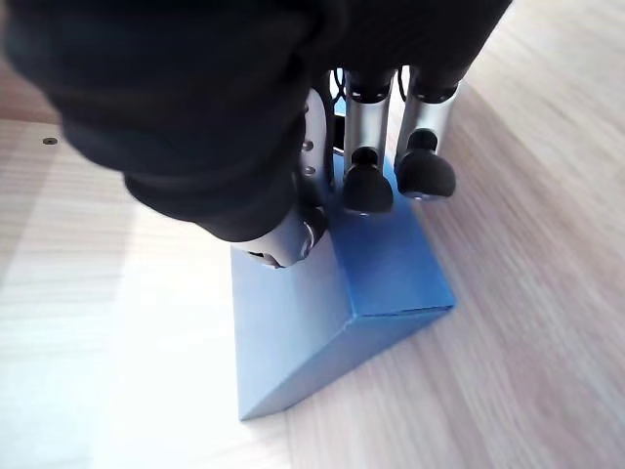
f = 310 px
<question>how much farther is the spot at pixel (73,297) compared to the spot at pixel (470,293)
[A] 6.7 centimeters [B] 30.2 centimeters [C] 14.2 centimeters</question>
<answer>C</answer>
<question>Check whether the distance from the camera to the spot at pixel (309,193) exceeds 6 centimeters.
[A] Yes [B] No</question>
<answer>A</answer>
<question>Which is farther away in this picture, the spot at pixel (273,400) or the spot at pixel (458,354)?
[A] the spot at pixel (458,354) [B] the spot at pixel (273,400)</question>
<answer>B</answer>
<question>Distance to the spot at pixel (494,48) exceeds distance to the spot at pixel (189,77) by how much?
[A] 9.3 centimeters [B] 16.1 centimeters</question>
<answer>A</answer>
